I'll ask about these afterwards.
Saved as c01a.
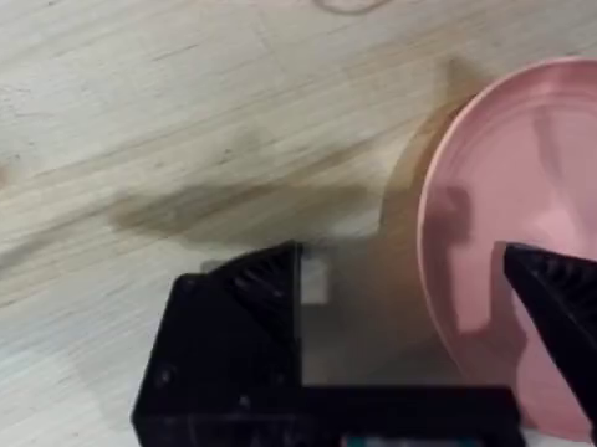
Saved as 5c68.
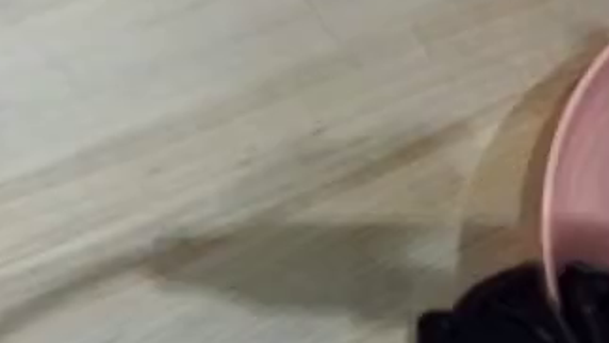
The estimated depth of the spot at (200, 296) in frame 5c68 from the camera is 21.5 centimetres.
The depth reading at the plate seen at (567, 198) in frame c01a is 22.4 centimetres.
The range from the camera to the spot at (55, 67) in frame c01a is 19.9 centimetres.
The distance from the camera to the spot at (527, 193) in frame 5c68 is 22.3 centimetres.
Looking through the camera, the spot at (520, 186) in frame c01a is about 22.0 centimetres away.
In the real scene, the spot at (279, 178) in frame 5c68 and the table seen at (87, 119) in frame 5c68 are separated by 6.2 centimetres, point to point.
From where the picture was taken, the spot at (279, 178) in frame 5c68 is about 22.4 centimetres away.
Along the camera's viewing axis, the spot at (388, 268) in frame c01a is 21.1 centimetres out.
